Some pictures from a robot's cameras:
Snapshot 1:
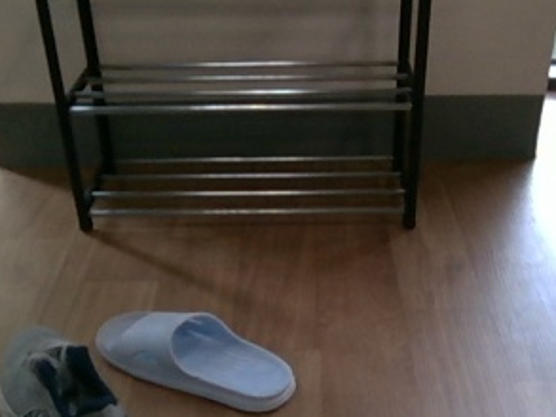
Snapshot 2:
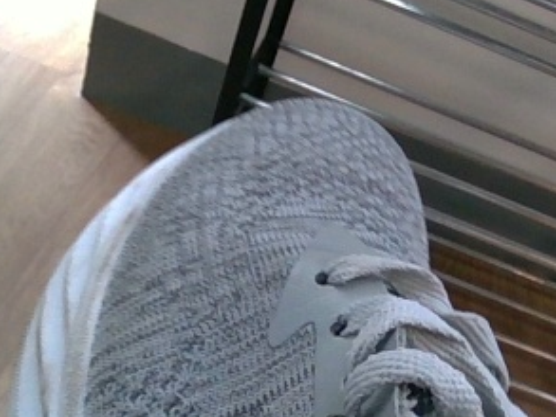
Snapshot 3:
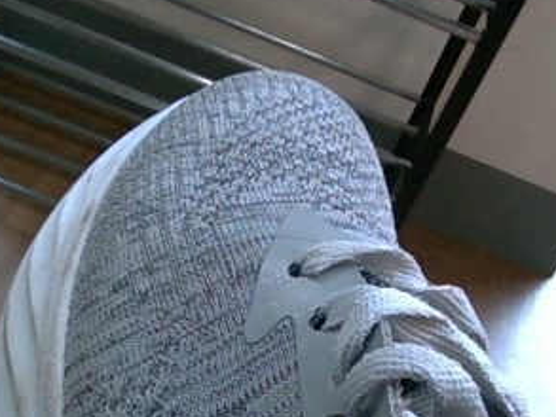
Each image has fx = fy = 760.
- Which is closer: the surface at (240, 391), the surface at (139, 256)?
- The surface at (240, 391)
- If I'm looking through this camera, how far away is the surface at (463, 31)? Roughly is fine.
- Approximately 22 in
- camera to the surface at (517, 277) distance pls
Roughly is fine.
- Approximately 38 in
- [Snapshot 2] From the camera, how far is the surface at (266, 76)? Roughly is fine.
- Approximately 30 in
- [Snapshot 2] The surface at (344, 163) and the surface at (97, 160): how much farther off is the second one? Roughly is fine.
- Approximately 27 in
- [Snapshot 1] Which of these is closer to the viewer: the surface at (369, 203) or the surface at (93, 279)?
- The surface at (93, 279)
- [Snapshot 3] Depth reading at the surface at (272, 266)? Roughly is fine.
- Approximately 6 in
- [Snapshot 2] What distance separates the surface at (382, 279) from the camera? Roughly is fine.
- Approximately 5 in
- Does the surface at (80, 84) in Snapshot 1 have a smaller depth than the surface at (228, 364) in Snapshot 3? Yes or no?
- No
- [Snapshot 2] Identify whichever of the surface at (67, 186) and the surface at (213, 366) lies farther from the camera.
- The surface at (67, 186)
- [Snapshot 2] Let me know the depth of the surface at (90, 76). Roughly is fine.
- Approximately 38 in
